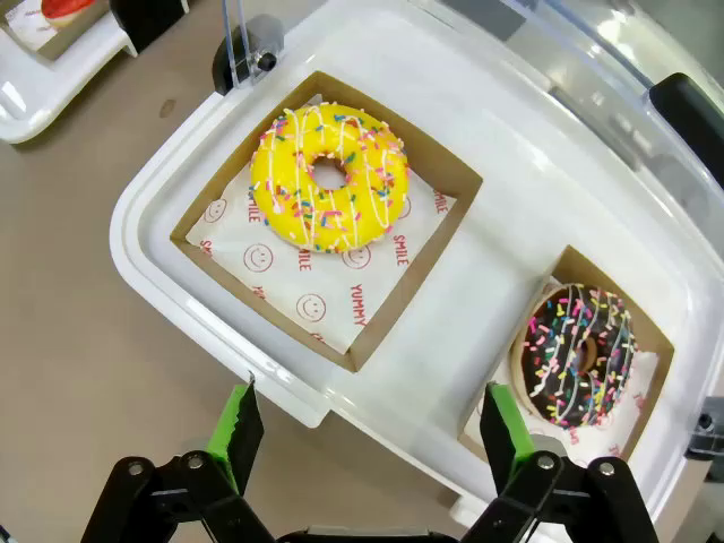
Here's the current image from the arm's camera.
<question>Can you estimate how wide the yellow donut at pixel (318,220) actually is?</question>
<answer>Just about 9.0 centimetres.</answer>
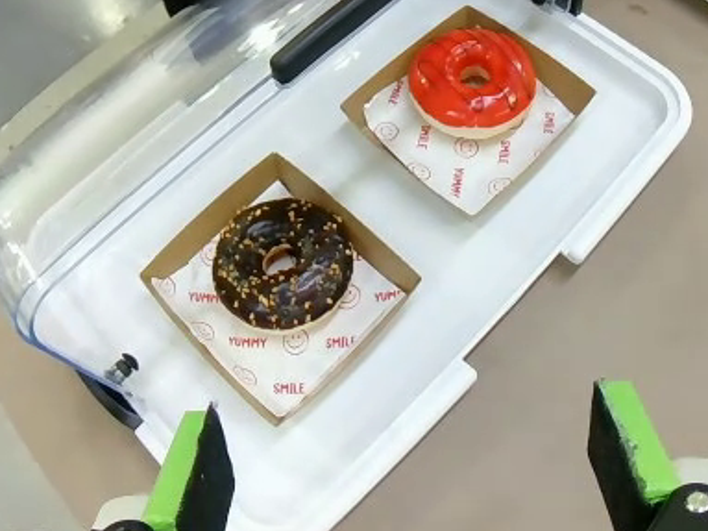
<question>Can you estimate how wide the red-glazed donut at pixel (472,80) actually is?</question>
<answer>Just about 9.2 centimetres.</answer>
